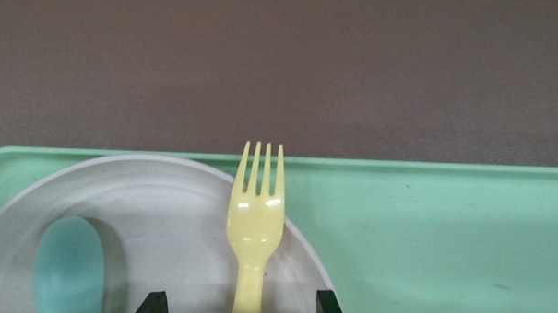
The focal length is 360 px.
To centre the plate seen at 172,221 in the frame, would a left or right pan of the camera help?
left
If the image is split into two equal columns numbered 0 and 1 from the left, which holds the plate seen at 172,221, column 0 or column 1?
column 0
